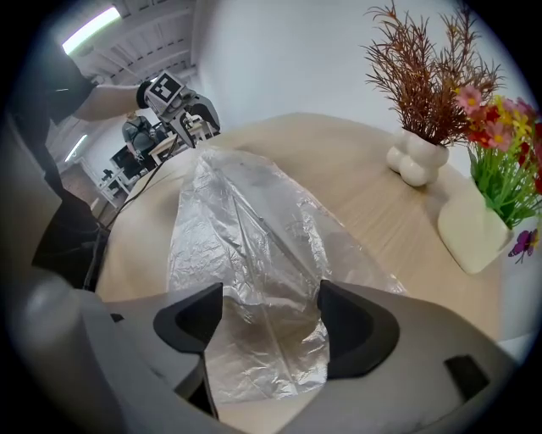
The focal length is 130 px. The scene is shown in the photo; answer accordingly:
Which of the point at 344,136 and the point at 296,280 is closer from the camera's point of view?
the point at 296,280

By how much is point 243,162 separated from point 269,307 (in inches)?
10.96

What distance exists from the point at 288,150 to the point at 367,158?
0.179m

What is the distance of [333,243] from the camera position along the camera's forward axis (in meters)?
0.125

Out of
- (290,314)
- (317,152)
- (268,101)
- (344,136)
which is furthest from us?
(268,101)

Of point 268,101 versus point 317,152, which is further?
point 268,101

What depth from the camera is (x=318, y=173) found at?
0.676ft

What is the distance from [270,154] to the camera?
0.281m

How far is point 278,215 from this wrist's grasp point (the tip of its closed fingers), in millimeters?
77

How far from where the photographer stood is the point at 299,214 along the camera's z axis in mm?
156

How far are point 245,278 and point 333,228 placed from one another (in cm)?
10.9

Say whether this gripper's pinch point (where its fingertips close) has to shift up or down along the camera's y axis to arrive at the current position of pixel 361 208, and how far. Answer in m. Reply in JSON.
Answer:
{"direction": "up", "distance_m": 0.064}

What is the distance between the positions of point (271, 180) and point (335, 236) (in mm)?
135

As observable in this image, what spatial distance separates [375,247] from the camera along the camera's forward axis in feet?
0.368

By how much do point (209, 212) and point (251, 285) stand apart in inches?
5.09

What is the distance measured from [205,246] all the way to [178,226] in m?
0.078

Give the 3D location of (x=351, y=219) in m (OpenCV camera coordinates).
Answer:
(0.094, 0.002, 0.140)

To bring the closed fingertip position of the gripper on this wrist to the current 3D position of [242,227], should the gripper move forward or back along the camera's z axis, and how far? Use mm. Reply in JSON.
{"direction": "forward", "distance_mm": 50}

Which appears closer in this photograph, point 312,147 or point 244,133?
point 312,147

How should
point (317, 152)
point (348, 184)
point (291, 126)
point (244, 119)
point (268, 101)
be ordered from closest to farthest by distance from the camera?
point (348, 184)
point (317, 152)
point (291, 126)
point (268, 101)
point (244, 119)

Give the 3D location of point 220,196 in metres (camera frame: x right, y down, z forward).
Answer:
(-0.089, -0.036, 0.206)

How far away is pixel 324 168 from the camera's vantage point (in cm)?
21.4

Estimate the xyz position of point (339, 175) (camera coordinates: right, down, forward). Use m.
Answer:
(0.112, -0.071, 0.196)

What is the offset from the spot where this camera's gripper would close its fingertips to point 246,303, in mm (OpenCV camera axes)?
(-17, 25, -5)

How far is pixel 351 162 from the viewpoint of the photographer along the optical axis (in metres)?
0.216

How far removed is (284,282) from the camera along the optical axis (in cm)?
11.0

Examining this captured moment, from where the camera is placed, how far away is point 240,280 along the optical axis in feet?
0.383
